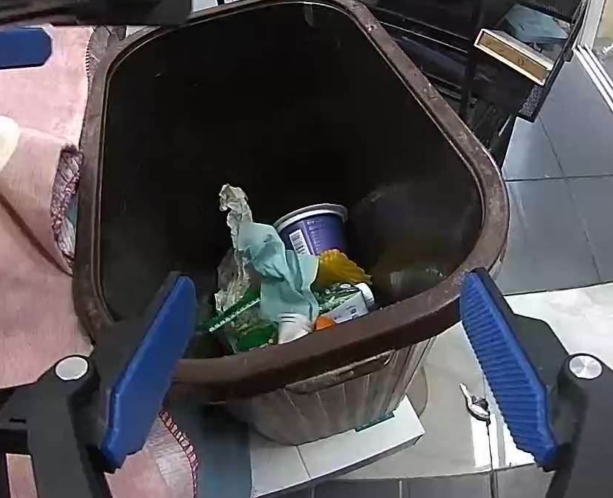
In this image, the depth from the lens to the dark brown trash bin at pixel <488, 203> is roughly 0.192 m.
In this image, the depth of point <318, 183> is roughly 0.482 m.
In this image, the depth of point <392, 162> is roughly 0.318 m.
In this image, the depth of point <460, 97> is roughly 0.517 m.
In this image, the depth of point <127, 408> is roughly 0.077 m.
